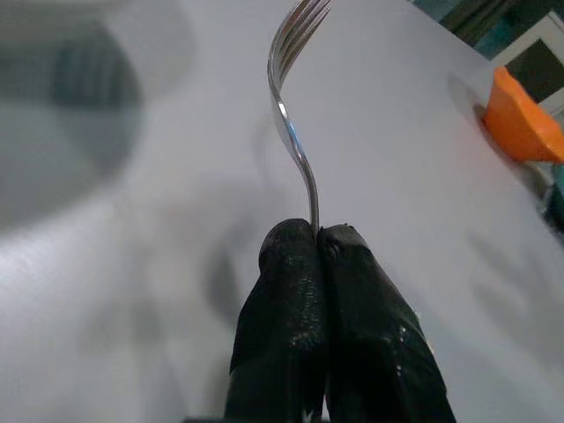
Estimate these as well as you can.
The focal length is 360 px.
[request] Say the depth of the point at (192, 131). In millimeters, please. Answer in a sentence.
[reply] The point at (192, 131) sits about 169 millimetres away.
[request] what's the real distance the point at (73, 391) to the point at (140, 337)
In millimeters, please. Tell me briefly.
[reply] About 22 millimetres apart.
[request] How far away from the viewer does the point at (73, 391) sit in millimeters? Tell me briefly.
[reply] Close to 96 millimetres.
